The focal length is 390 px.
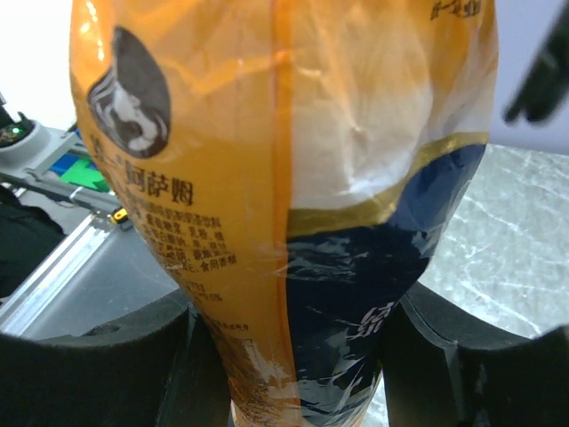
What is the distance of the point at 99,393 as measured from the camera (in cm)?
5.8

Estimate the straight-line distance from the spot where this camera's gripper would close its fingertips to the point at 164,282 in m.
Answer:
0.563

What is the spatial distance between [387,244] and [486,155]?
0.718 meters

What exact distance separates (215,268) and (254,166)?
0.021 m

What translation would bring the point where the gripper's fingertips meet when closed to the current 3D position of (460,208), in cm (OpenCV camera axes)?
(28.4, -2.6, 47.0)

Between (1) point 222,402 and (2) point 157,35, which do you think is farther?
(1) point 222,402

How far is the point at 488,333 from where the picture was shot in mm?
69

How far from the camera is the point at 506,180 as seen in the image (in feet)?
2.071

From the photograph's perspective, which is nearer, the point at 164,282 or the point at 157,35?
the point at 157,35

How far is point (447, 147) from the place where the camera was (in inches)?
2.46

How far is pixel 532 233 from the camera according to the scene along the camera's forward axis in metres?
0.558

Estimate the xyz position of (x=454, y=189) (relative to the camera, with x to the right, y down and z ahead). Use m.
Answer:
(0.031, -0.004, 0.067)

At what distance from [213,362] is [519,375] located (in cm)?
8.1

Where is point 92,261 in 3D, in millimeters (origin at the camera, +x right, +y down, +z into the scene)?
(-344, 88, 737)

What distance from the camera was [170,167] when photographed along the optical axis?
57 millimetres

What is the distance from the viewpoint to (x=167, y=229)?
2.52 inches

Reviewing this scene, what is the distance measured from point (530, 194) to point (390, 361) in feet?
2.077

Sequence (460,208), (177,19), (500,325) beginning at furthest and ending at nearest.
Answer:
(460,208), (500,325), (177,19)

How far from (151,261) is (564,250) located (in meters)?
0.669

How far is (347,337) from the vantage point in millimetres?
80

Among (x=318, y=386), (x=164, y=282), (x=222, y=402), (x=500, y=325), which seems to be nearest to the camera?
(x=318, y=386)

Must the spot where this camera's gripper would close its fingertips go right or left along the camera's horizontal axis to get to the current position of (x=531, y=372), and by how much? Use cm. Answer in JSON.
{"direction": "right", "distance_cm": 1.6}

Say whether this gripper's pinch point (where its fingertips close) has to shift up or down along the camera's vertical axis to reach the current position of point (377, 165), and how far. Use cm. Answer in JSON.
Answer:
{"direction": "up", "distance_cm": 2.5}

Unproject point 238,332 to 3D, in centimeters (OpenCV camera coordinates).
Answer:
(-0.9, 2.4, 8.0)

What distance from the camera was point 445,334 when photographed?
6.9 cm

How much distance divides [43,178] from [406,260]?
981 millimetres

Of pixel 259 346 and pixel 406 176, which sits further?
pixel 259 346
